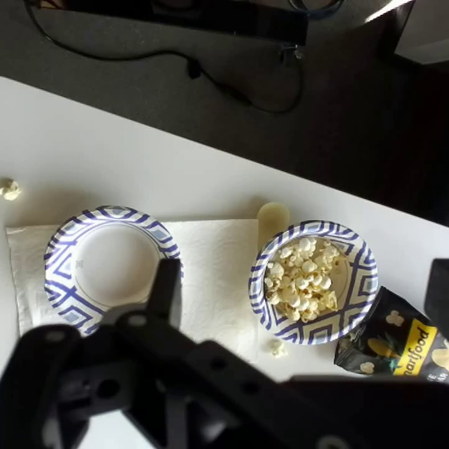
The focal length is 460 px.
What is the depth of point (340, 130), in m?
1.311
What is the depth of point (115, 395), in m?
0.115
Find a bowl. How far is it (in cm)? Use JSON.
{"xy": [353, 276], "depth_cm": 53.9}
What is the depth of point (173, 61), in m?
1.226
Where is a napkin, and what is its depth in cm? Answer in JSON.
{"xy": [215, 242], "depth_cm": 52.8}
